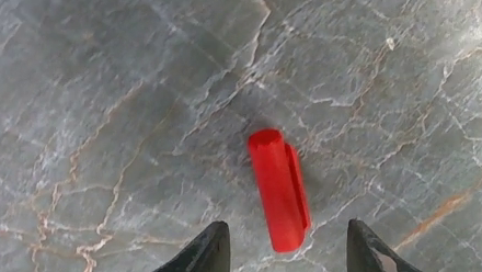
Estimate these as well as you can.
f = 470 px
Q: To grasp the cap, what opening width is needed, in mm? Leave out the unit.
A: 15
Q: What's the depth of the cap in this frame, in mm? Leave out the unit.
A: 150
